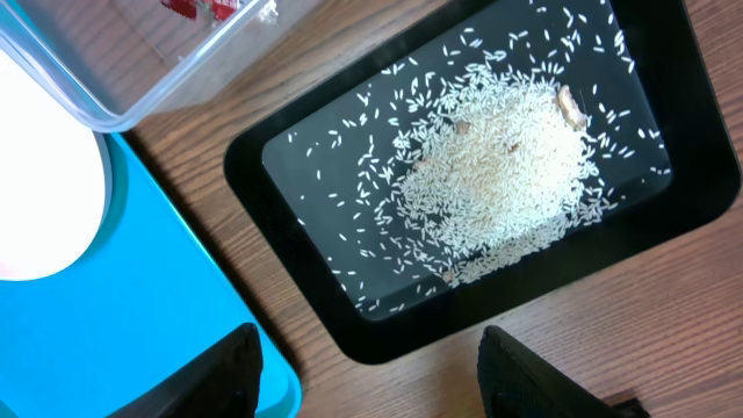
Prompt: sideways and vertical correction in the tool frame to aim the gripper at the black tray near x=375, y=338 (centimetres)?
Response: Right: 0.5 cm, down: 14.4 cm.

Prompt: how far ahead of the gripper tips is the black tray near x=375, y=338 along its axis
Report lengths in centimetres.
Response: Around 15.3 cm.

